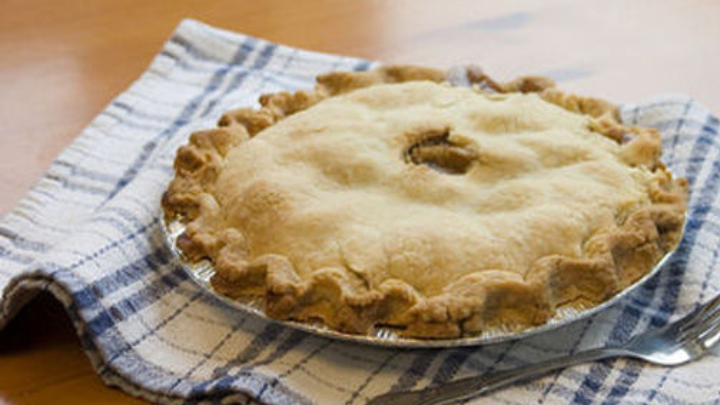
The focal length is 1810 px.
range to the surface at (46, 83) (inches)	41
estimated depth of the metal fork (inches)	31
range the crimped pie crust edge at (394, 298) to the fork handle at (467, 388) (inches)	2
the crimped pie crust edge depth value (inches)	29
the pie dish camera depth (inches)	32
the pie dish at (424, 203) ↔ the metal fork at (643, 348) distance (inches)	5
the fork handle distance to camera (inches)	30
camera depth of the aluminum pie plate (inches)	29
